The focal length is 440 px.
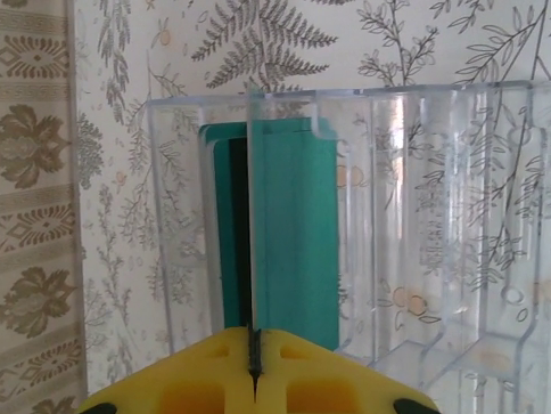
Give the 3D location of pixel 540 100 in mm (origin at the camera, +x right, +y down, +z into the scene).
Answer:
(94, -38, 161)

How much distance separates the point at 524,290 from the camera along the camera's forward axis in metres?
0.177

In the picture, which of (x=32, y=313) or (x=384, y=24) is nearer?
(x=384, y=24)

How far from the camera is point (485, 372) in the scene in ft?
0.630

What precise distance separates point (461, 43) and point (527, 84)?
0.093 ft

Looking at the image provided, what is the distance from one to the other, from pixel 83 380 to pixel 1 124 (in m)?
0.276

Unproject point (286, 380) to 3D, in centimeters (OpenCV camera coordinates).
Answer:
(0.2, 2.7, 7.0)

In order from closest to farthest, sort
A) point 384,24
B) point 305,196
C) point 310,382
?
point 310,382 < point 305,196 < point 384,24

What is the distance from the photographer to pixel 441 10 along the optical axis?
17.4cm

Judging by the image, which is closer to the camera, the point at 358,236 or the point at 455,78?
the point at 455,78

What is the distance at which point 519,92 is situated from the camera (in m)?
0.165

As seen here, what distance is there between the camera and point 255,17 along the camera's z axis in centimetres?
22.3

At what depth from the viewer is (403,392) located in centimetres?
6.7

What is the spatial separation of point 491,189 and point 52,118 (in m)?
0.334

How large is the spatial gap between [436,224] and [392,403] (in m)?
0.139

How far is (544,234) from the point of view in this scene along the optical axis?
17.0 cm

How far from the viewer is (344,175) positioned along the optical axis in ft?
0.693
